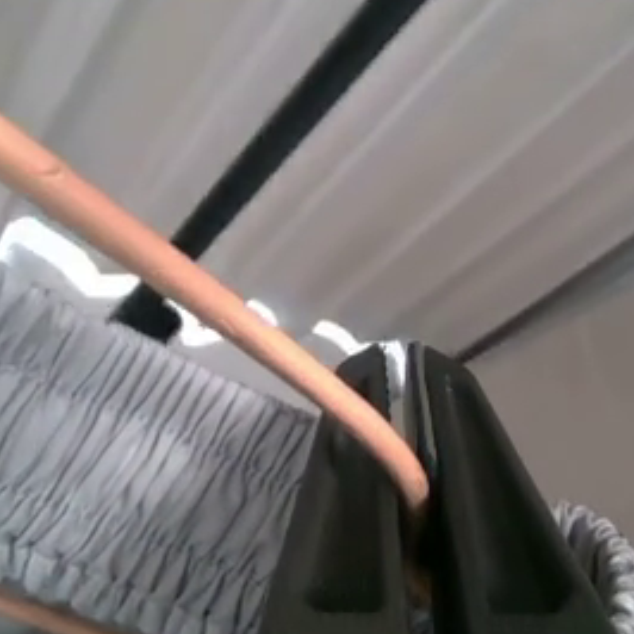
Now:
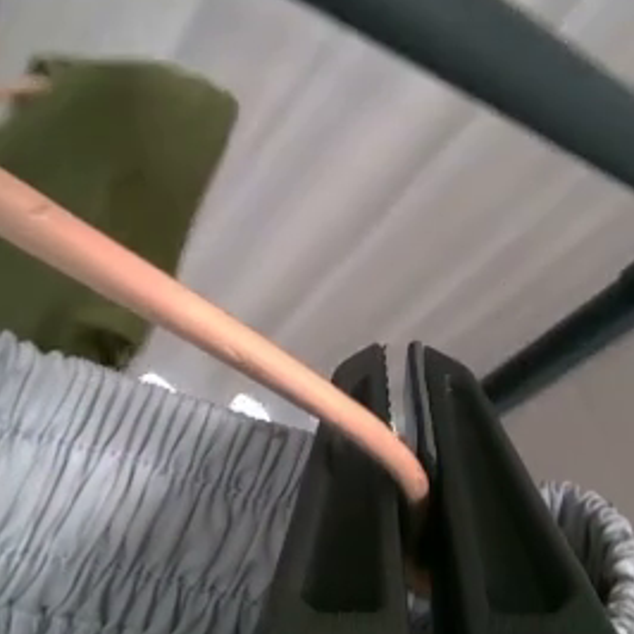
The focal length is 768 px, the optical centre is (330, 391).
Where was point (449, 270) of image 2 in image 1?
[468, 189]
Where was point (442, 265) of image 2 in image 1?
[461, 182]
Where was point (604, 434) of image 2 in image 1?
[611, 383]
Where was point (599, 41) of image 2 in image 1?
out of view
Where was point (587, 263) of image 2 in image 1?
[616, 205]
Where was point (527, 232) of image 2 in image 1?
[553, 157]
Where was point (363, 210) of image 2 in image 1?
[380, 102]
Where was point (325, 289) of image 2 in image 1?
[339, 190]
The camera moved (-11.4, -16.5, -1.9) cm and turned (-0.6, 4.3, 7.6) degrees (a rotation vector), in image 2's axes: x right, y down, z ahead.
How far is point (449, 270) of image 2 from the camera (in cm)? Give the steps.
Same point in image 1: (468, 189)
Lens distortion: small
Without the rotation = (468, 189) rotated by (0.6, -4.3, -7.6) degrees = (382, 170)
Shift in y = 170 - 270 = -100 px
Pixels from centre = 170 - 391 = -221 px
Depth = (focal length * move down - pixels from centre * move ahead) / shift = (768 * (-16.5) - (-221) * (-1.9)) / (-100) = (-12672 - 419.9) / (-100) = -13091.9 / (-100) = 130.9 cm
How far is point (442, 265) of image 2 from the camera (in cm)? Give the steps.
Same point in image 1: (461, 182)
Lens distortion: small
Without the rotation = (461, 182) rotated by (0.6, -4.3, -7.6) degrees = (374, 164)
Shift in y = 164 - 265 = -101 px
Pixels from centre = 164 - 391 = -227 px
Depth = (focal length * move down - pixels from centre * move ahead) / shift = (768 * (-16.5) - (-227) * (-1.9)) / (-101) = (-12672 - 431.3) / (-101) = -13103.3 / (-101) = 129.7 cm
